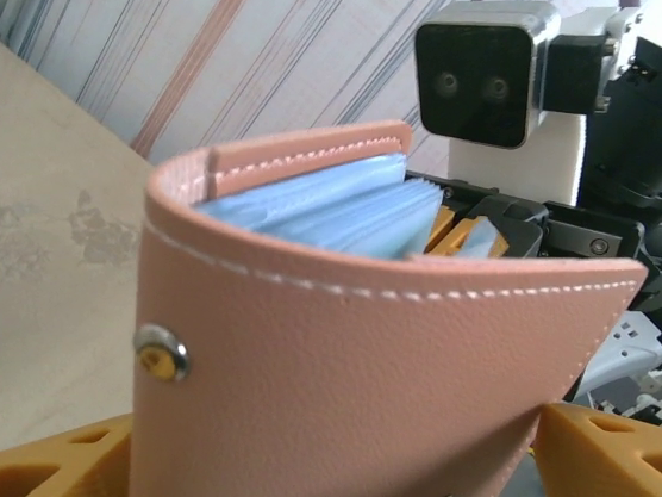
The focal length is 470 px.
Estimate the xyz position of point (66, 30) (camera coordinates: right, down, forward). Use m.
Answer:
(-0.398, -0.327, 0.704)

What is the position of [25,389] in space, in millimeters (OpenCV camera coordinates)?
(-225, 104, 341)

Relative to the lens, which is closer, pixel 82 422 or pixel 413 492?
pixel 413 492

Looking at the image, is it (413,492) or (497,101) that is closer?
(413,492)

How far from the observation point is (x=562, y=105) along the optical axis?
0.152 metres

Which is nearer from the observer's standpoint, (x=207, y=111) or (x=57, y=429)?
(x=57, y=429)

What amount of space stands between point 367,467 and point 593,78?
0.138 meters

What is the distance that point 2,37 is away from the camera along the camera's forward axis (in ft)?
2.361

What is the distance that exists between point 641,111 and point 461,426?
19.1cm

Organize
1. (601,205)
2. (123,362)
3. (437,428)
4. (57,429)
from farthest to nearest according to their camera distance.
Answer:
(123,362) > (57,429) > (601,205) > (437,428)

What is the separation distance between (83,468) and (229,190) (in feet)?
0.155

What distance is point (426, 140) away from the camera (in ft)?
2.217

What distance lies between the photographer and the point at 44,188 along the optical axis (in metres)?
0.504

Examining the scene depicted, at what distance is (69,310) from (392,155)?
40.6 centimetres

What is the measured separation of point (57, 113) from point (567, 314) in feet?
2.300

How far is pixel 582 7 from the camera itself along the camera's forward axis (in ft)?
1.948

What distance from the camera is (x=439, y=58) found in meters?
0.159

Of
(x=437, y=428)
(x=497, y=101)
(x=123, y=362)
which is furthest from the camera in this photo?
(x=123, y=362)

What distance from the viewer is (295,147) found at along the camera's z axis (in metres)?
0.079

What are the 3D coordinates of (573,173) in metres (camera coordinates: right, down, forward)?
(0.089, -0.027, 0.167)

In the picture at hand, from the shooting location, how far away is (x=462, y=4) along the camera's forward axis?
165mm

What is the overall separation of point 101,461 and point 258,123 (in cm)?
68.0

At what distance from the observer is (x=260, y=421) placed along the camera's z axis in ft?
0.186
